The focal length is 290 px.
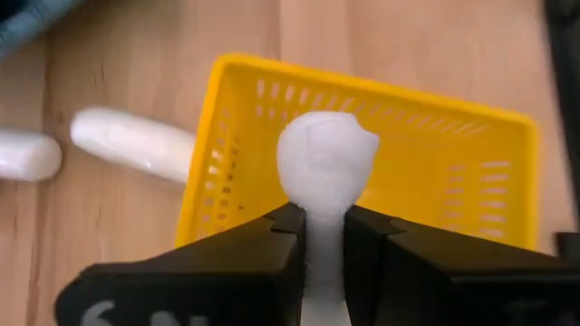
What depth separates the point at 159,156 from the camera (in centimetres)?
15.0

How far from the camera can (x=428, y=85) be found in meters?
0.198

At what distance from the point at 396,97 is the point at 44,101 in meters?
0.193

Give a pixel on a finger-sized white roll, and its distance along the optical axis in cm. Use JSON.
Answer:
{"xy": [327, 163], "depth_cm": 9.3}

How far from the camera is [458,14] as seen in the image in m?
0.209

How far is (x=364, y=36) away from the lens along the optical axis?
19.8 cm

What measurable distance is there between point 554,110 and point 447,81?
8.3 centimetres

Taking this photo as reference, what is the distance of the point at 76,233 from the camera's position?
0.525 ft

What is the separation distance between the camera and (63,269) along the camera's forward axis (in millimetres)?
157

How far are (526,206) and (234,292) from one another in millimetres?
152

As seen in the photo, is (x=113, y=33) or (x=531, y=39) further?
(x=531, y=39)

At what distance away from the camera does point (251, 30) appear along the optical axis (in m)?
0.189

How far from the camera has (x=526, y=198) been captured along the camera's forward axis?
135 millimetres

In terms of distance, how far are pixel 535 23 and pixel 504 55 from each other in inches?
1.53

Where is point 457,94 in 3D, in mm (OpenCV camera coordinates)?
(113, -48, 200)

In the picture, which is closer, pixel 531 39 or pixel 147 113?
pixel 147 113

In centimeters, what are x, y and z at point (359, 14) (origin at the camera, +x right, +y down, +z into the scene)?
(4.6, -10.3, 19.9)

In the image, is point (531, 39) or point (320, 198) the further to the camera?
point (531, 39)
